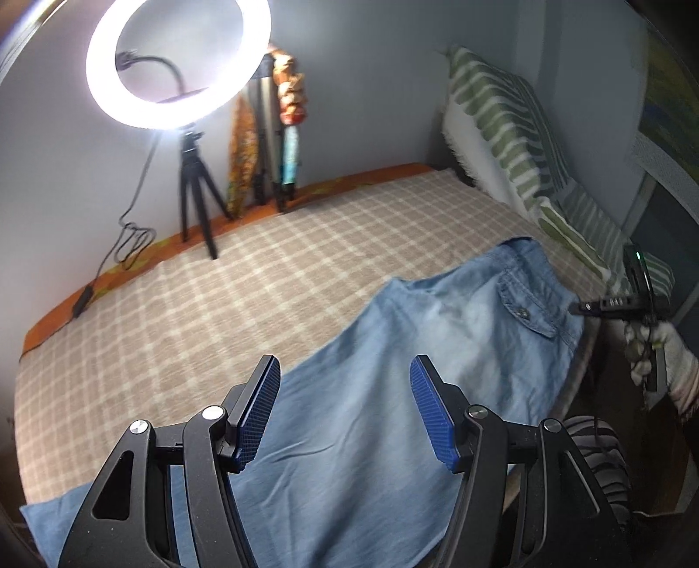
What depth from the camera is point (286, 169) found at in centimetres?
41.3

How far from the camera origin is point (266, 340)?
0.301m

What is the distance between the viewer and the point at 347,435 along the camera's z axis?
0.219m

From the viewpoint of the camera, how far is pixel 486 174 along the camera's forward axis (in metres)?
0.591

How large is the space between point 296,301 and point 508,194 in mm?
597

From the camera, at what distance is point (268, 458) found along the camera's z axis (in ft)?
0.662

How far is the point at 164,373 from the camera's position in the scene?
26.0 centimetres

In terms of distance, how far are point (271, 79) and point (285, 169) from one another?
16.1 cm

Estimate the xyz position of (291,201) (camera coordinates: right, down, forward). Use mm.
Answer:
(-109, -185, 530)

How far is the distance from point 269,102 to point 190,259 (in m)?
0.289

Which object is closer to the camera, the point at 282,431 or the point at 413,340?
the point at 282,431

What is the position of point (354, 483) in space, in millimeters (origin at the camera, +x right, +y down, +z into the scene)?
(10, 166, 188)

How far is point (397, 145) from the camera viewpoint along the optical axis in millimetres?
614

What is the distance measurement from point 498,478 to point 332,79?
23.51 inches

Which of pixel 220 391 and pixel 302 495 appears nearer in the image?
pixel 302 495

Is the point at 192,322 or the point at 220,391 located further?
the point at 192,322

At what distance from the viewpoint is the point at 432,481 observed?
186 millimetres

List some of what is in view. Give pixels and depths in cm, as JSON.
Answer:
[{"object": "buttoned flap pocket", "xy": [529, 306], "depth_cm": 29.5}, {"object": "bed", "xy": [262, 297], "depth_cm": 34.7}, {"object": "striped pillows", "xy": [507, 144], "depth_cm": 51.3}]
